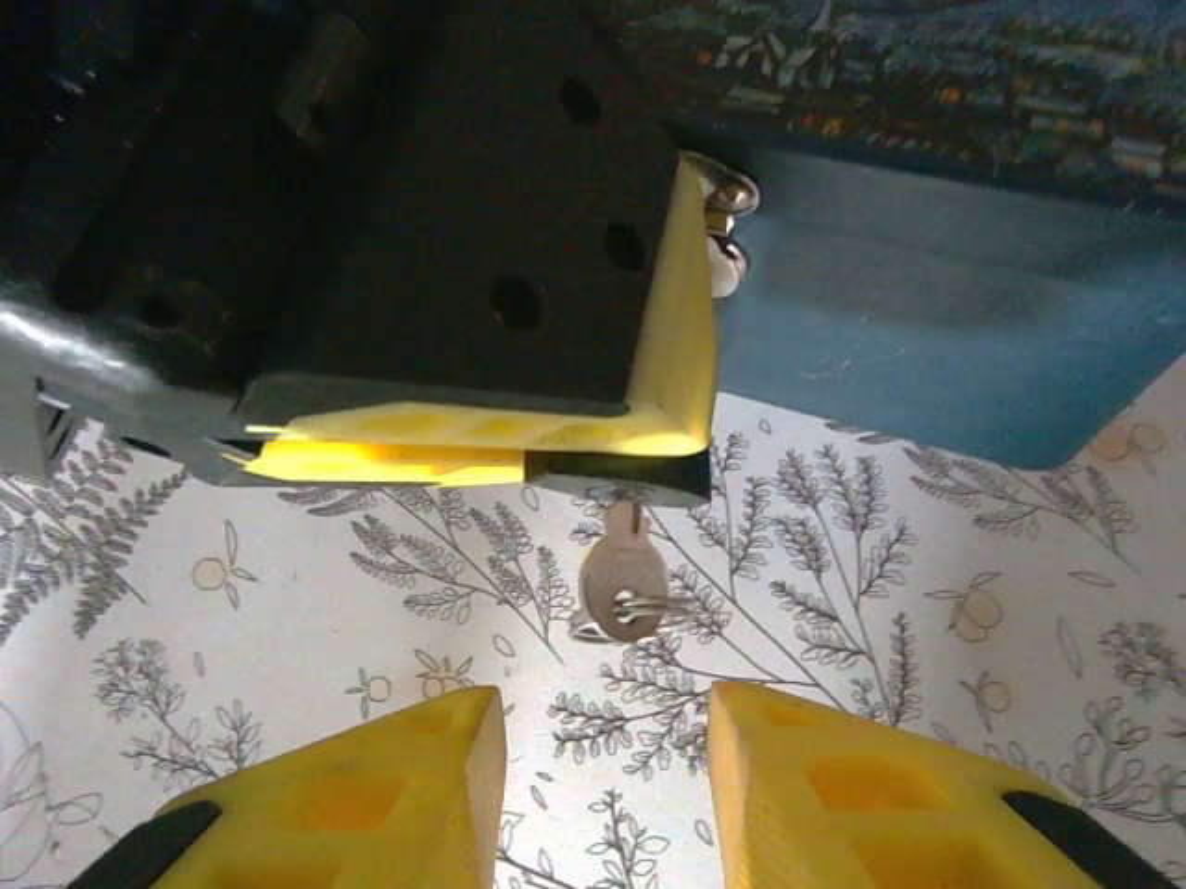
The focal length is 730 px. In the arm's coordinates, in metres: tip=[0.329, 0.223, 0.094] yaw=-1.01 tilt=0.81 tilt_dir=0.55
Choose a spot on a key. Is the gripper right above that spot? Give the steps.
Key: pixel (618, 576)
Going straight down, the gripper lands at: (602, 724)
Error right in the image ≈ 0.002 m
Error up in the image ≈ 0.020 m
Image right, in the arm's axes = (cos(yaw), sin(yaw)) = (cos(-1.01), sin(-1.01)) = (0.532, -0.847)
Image up, in the arm's axes = (-sin(yaw), cos(yaw)) = (0.847, 0.532)
Move = error right · image right + error up · image up = 0.002 · (0.532, -0.847) + 0.020 · (0.847, 0.532) = (0.018, 0.009) m
Target = tip + move = (0.329, 0.223) + (0.018, 0.009) = (0.347, 0.232) m
Length of the move = √(0.018² + 0.009²) = 0.02012 m
Lined up (within 0.02 m)? 0.02012 ≥ 0.02, so no
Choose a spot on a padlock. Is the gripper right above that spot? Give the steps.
Padlock: pixel (725, 223)
Going straight down, the gripper lands at: (602, 724)
Error right in the image ≈ 0.019 m
Error up in the image ≈ 0.070 m
Image right, in the arm's axes = (cos(yaw), sin(yaw)) = (cos(-1.01), sin(-1.01)) = (0.532, -0.847)
Image up, in the arm's axes = (-sin(yaw), cos(yaw)) = (0.847, 0.532)
Move = error right · image right + error up · image up = 0.019 · (0.532, -0.847) + 0.070 · (0.847, 0.532) = (0.069, 0.021) m
Target = tip + move = (0.329, 0.223) + (0.069, 0.021) = (0.398, 0.244) m
Length of the move = √(0.069² + 0.021²) = 0.072 m
Lined up (within 0.02 m)? 0.072 ≥ 0.02, so no
